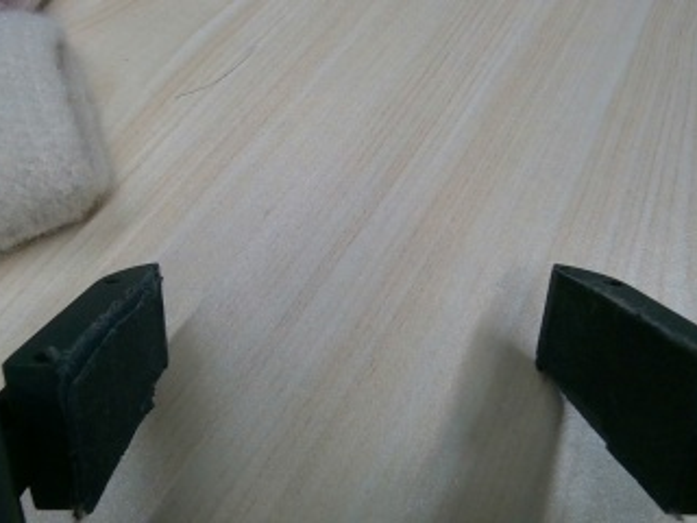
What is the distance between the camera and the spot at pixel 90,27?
15 cm
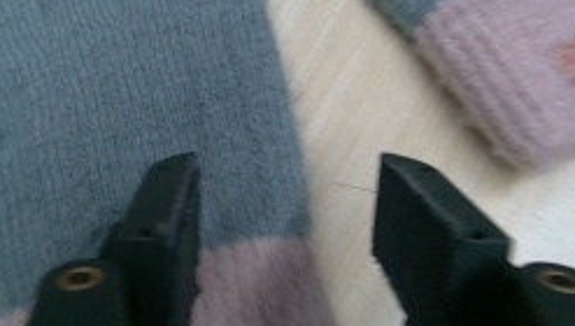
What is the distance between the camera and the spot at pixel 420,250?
8 cm
